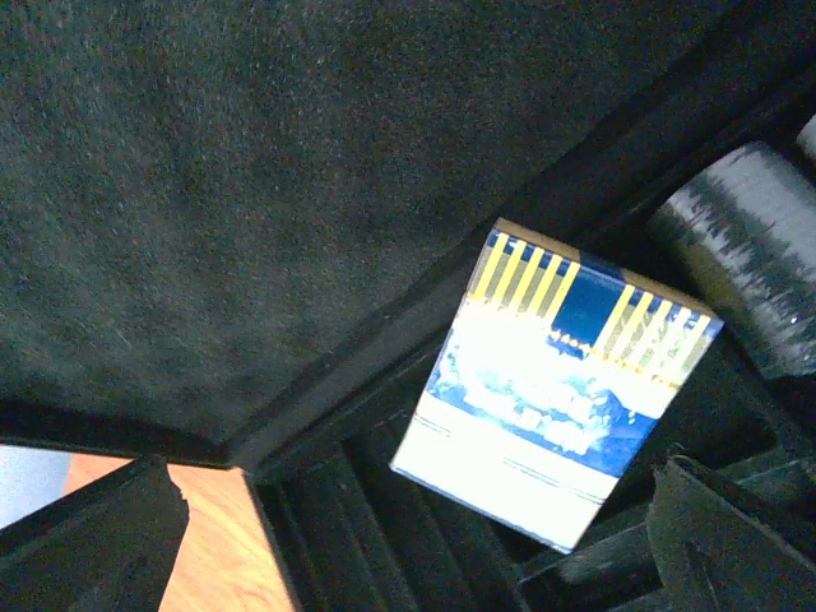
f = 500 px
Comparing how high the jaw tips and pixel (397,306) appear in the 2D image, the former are lower.
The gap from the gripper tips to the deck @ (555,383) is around 0.064 metres.
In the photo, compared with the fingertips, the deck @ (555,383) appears higher.
